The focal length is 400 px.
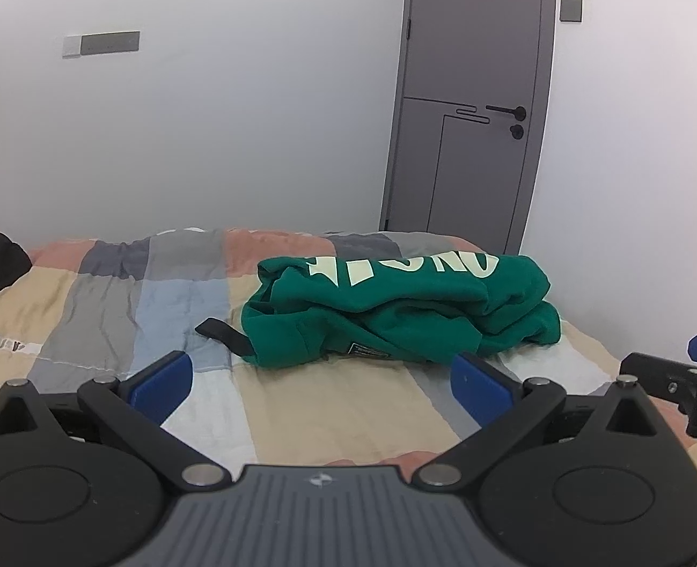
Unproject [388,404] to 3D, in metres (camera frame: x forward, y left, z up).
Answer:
(0.528, -0.056, -0.164)

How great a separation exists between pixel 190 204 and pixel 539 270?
148.5 cm

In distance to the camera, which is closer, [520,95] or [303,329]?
[303,329]

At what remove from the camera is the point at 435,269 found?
2.011 ft

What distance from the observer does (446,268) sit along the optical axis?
62.4cm

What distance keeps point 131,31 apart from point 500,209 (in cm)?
160.3

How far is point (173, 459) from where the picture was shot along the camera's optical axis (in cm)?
6.2

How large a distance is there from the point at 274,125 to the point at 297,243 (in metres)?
1.040

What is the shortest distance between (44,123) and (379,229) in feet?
5.625

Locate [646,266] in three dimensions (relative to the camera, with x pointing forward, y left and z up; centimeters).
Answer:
(82.4, -77.6, 3.0)

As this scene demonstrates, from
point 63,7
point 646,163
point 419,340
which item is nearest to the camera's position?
point 419,340

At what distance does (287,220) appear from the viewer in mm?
1881

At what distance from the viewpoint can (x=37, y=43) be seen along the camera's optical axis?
1.009m

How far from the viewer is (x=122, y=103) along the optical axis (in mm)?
1325

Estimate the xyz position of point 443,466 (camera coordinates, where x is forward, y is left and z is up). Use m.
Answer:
(0.065, -0.017, -0.033)

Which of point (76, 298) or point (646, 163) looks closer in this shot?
point (76, 298)

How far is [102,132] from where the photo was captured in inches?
52.67

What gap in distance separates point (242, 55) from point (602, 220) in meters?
1.482

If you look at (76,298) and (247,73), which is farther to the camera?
(247,73)

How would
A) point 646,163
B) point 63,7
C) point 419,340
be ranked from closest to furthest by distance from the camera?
point 419,340
point 646,163
point 63,7

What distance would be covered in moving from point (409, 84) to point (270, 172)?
0.769 m

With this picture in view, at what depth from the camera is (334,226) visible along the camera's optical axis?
1999 mm

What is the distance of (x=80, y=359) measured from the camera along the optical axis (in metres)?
0.489
